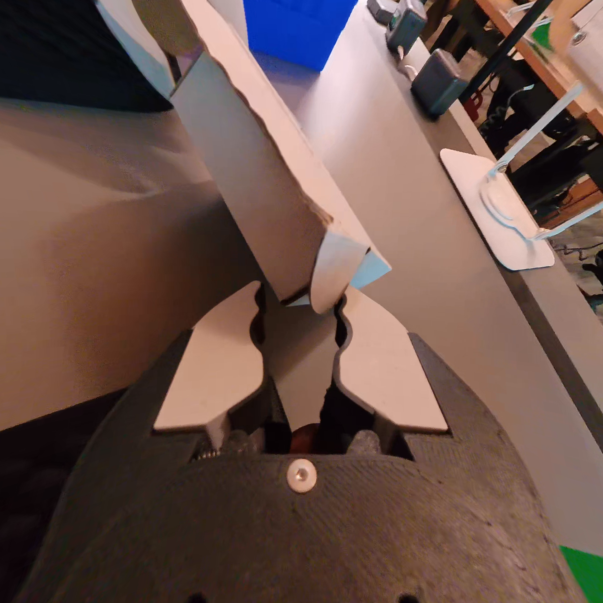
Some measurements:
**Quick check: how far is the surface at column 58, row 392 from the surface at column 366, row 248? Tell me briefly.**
About 0.174 meters.

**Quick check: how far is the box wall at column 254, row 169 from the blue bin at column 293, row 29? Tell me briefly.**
About 0.340 meters.

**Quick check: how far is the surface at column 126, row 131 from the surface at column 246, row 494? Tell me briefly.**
About 0.277 meters.

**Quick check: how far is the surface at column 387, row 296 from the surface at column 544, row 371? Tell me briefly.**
About 0.224 meters.

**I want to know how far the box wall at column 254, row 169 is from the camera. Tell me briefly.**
Roughly 0.111 meters.

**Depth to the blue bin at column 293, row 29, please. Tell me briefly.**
It's about 0.310 meters away.

